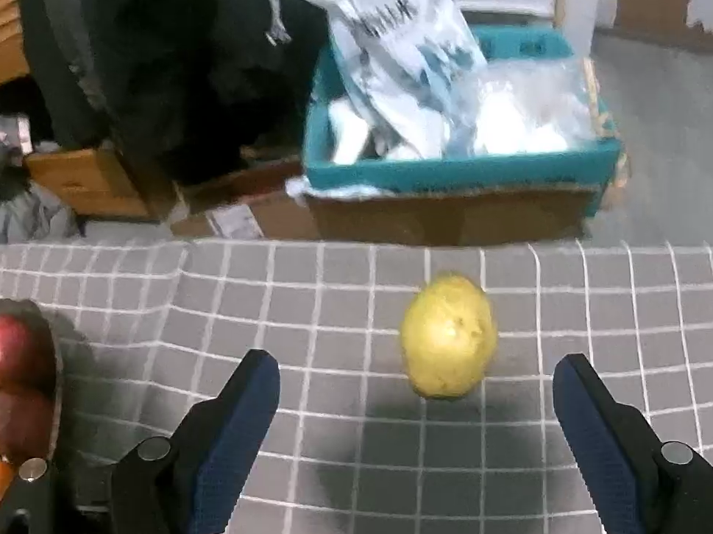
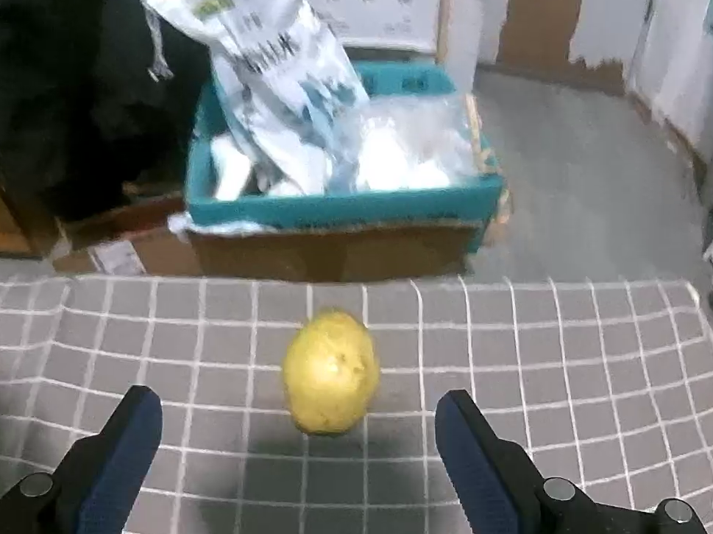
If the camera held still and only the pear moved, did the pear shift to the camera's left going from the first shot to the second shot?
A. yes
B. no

A.

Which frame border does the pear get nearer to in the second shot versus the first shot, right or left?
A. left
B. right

A.

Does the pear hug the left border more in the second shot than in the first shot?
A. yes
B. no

A.

